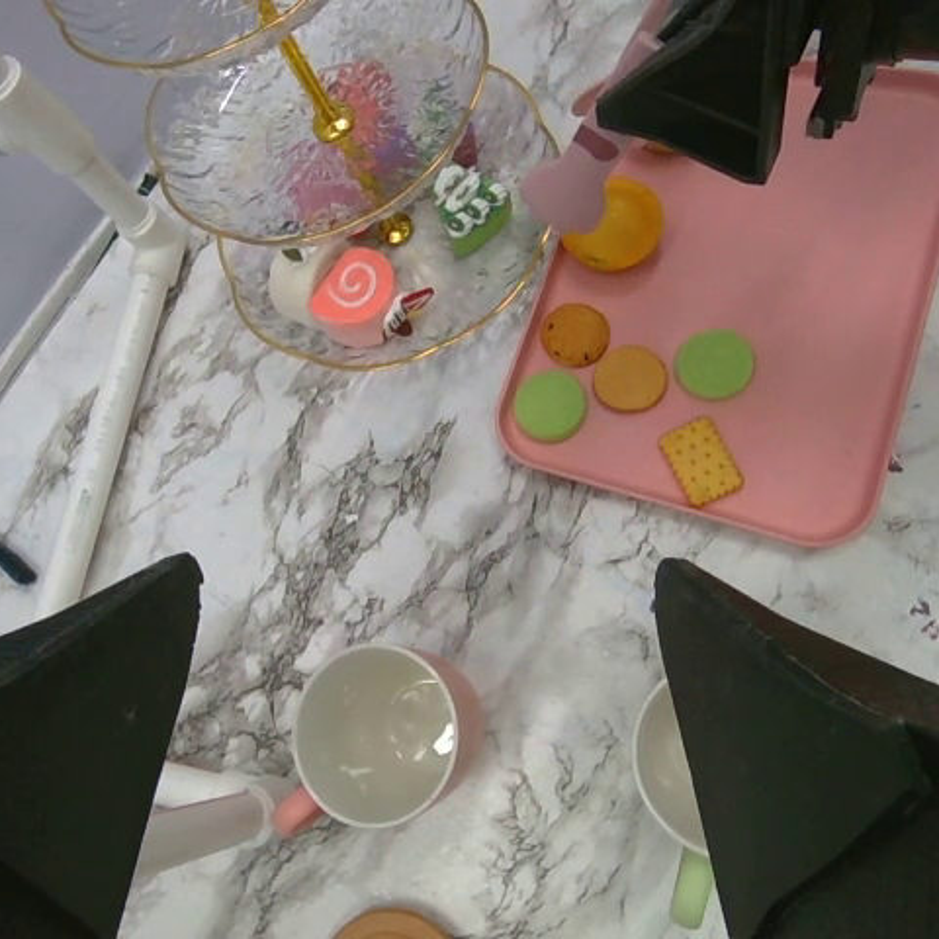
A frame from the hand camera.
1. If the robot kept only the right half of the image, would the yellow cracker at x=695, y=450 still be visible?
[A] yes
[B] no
[A] yes
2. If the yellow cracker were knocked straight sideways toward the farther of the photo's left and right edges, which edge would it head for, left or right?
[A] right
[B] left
[B] left
